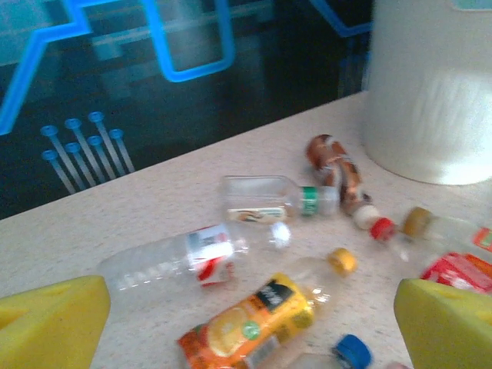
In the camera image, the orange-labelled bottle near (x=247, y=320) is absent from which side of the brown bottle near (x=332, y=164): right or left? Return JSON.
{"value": "right"}
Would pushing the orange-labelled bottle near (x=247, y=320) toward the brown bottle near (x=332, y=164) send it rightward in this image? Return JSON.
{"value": "yes"}
